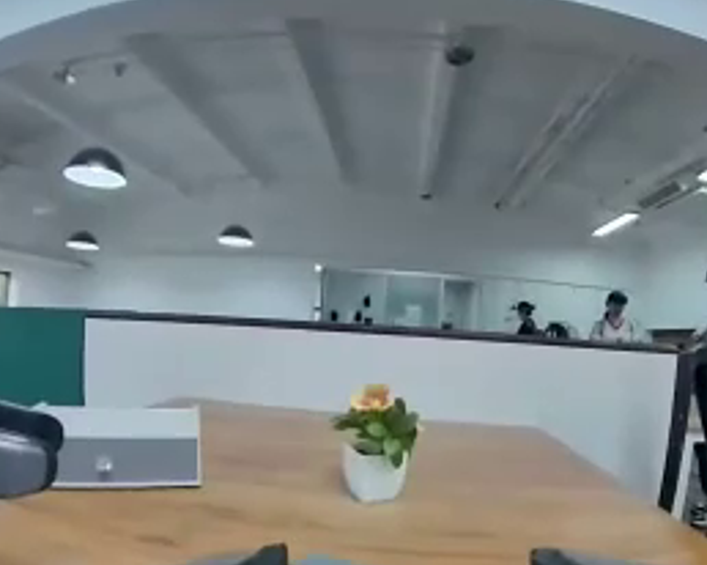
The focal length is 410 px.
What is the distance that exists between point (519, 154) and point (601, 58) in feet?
6.279

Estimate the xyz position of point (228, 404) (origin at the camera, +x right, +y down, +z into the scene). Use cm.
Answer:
(-34.1, 32.0, 106.4)

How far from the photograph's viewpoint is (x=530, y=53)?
123.62 inches

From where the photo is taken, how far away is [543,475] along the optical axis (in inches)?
23.81

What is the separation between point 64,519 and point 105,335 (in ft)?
3.129

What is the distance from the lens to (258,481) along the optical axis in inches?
21.06

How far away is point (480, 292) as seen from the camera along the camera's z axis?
5878 millimetres

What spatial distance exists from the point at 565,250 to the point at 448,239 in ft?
5.922

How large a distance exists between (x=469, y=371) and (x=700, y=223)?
5.473 m

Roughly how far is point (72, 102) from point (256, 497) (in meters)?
5.093

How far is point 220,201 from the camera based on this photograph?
20.648 ft

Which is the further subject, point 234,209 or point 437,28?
point 234,209

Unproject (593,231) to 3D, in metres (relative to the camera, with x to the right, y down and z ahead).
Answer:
(3.623, -0.868, 5.712)

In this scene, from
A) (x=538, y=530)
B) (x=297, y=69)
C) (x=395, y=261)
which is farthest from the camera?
(x=395, y=261)

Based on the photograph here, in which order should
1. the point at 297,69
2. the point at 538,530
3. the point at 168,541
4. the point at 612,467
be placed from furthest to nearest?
the point at 297,69
the point at 612,467
the point at 538,530
the point at 168,541

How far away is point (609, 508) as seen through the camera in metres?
0.459

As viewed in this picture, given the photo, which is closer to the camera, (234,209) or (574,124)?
(574,124)

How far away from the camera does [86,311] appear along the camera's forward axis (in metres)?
1.226

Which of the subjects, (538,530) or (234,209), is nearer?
(538,530)

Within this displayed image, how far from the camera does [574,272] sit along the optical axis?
223.26 inches

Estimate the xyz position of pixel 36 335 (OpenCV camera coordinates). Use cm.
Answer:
(-108.3, 14.7, 124.4)

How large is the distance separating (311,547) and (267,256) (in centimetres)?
589.5

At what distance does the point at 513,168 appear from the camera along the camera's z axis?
5192 mm
